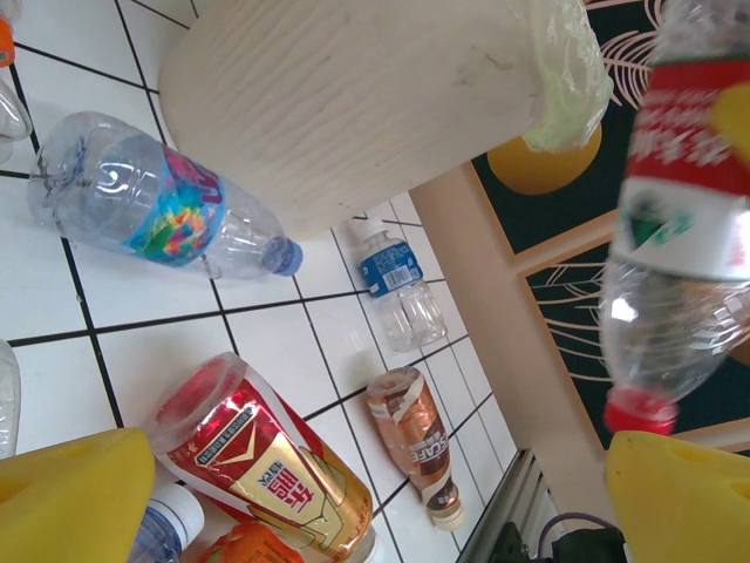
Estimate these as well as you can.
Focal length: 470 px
the blue-labelled bottle @ (108,187) length	7.6 in
the blue-labelled bottle @ (108,187) grip opening	2.6 in
